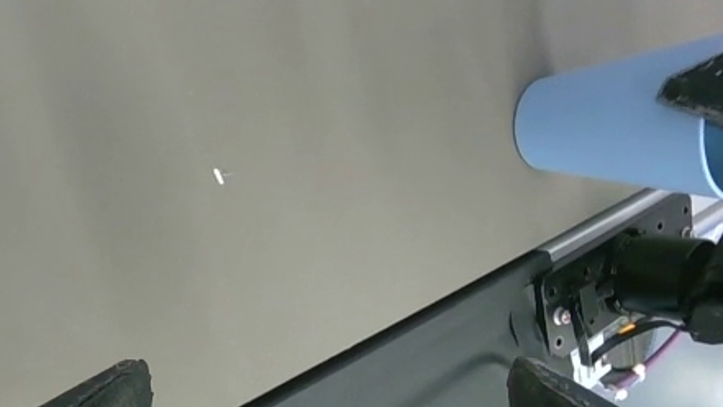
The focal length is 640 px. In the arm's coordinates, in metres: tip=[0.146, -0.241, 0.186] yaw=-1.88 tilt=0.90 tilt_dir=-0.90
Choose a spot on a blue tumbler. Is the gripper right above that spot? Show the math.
Blue tumbler: pixel (594, 122)
Going straight down, the gripper lands at: (109, 283)
Error right in the picture: about 0.260 m
Error up in the picture: about 0.080 m
Picture right, in the arm's axes = (cos(yaw), sin(yaw)) = (cos(-1.88), sin(-1.88)) = (-0.304, -0.953)
Picture up, in the arm's axes = (-sin(yaw), cos(yaw)) = (0.953, -0.304)
Move = error right * picture right + error up * picture up = 0.260 * (-0.304, -0.953) + 0.080 * (0.953, -0.304) = (-0.003, -0.272) m
Target = tip + move = (0.146, -0.241) + (-0.003, -0.272) = (0.143, -0.513) m
Distance to move = sqrt((-0.003)^2 + (-0.272)^2) = 0.272 m
Lined up (within 0.02 m)? 0.272 >= 0.02, so no
